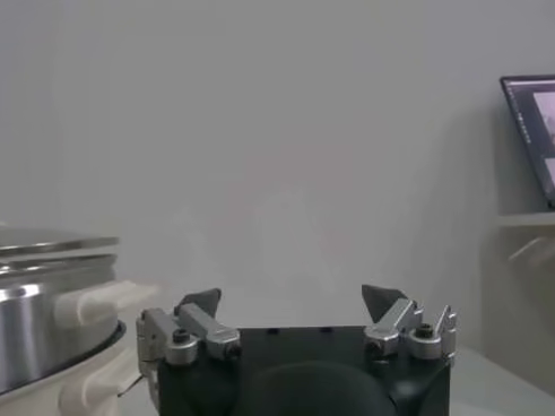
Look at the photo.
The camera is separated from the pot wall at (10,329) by 9 inches.
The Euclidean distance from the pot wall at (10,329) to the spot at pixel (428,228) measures 24 inches.
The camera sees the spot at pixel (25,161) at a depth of 25 inches.
